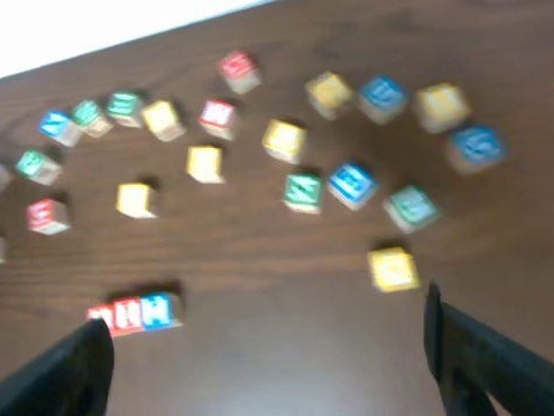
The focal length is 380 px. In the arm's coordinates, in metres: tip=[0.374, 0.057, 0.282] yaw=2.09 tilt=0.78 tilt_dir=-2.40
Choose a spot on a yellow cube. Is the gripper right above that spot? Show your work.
Yellow cube: at (391, 261)
Where the gripper would land: (321, 335)
Error right in the image ≈ 0.067 m
Error up in the image ≈ 0.065 m
Image right, in the arm's axes = (cos(yaw), sin(yaw)) = (cos(2.09), sin(2.09)) = (-0.496, 0.868)
Image up, in the arm's axes = (-sin(yaw), cos(yaw)) = (-0.868, -0.496)
Move = error right * image right + error up * image up = 0.067 * (-0.496, 0.868) + 0.065 * (-0.868, -0.496) = (-0.090, 0.026) m
Target = tip + move = (0.374, 0.057) + (-0.090, 0.026) = (0.284, 0.083) m
Length of the move = sqrt((-0.090)^2 + 0.026^2) = 0.094 m
Lined up (within 0.02 m)? 0.094 >= 0.02, so no
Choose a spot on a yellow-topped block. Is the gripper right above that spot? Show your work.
Yellow-topped block: at (204, 155)
Where the gripper would land: (321, 335)
Error right in the image ≈ -0.114 m
Error up in the image ≈ 0.183 m
Image right, in the arm's axes = (cos(yaw), sin(yaw)) = (cos(2.09), sin(2.09)) = (-0.496, 0.868)
Image up, in the arm's axes = (-sin(yaw), cos(yaw)) = (-0.868, -0.496)
Move = error right * image right + error up * image up = -0.114 * (-0.496, 0.868) + 0.183 * (-0.868, -0.496) = (-0.102, -0.190) m
Target = tip + move = (0.374, 0.057) + (-0.102, -0.190) = (0.272, -0.133) m
Length of the move = sqrt((-0.102)^2 + (-0.190)^2) = 0.216 m
Lined up (within 0.02 m)? 0.216 >= 0.02, so no
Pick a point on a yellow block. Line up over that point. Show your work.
Yellow block: at (329, 90)
Where the gripper would land: (321, 335)
Error right in the image ≈ 0.020 m
Error up in the image ≈ 0.245 m
Image right, in the arm's axes = (cos(yaw), sin(yaw)) = (cos(2.09), sin(2.09)) = (-0.496, 0.868)
Image up, in the arm's axes = (-sin(yaw), cos(yaw)) = (-0.868, -0.496)
Move = error right * image right + error up * image up = 0.020 * (-0.496, 0.868) + 0.245 * (-0.868, -0.496) = (-0.223, -0.104) m
Target = tip + move = (0.374, 0.057) + (-0.223, -0.104) = (0.151, -0.047) m
Length of the move = sqrt((-0.223)^2 + (-0.104)^2) = 0.246 m
Lined up already (within 0.02 m)? 0.246 >= 0.02, so no
